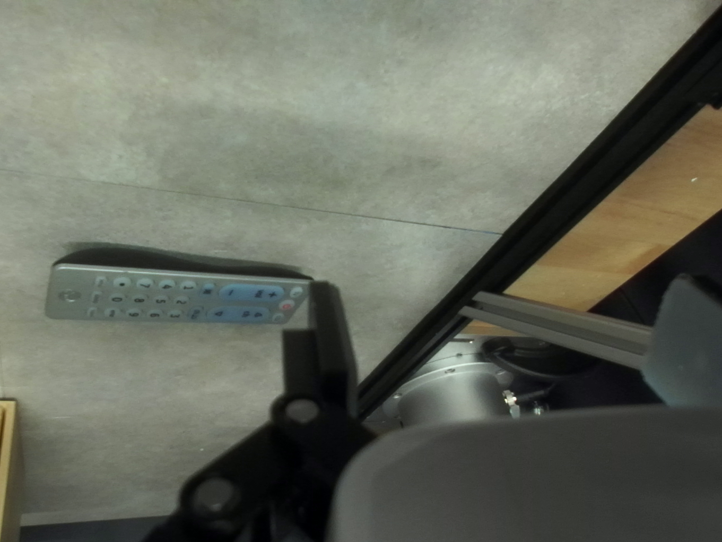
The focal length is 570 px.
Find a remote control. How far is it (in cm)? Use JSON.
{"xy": [114, 283], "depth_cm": 30.3}
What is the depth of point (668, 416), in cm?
8.5
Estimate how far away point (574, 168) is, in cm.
32.3
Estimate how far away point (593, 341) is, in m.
0.30
